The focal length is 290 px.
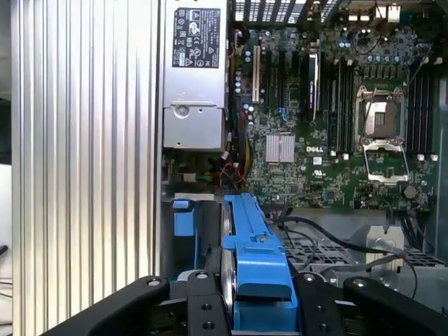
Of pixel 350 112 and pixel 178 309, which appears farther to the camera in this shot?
pixel 350 112

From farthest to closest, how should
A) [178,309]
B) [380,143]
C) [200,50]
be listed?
[380,143], [200,50], [178,309]

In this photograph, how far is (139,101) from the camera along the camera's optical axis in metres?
0.48

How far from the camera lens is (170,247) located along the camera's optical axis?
365 millimetres

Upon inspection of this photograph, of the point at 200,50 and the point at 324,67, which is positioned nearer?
the point at 200,50

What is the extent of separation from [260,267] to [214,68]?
0.841 ft

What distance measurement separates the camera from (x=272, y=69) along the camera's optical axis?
1.488ft

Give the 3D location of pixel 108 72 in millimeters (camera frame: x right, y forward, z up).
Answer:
(-193, 478, 160)

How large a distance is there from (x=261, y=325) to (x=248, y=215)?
0.221 ft

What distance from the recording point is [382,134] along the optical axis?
449 mm

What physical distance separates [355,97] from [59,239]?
545 mm

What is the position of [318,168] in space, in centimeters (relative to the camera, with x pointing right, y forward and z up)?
(14.9, 45.2, 0.0)

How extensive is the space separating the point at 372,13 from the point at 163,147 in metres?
0.38

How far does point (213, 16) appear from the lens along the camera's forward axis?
12.10 inches

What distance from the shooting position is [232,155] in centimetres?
42.8

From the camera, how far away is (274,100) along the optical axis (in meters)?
0.45

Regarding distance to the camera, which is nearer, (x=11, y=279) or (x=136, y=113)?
(x=136, y=113)

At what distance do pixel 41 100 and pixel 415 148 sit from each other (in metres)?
0.62

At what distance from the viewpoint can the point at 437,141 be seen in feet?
1.47

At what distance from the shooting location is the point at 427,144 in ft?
1.47

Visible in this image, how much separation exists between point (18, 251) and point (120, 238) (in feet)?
0.61

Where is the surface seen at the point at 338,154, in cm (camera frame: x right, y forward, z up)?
(17.9, 44.7, 2.1)

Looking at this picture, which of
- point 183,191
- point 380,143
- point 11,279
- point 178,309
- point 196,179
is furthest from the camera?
point 11,279
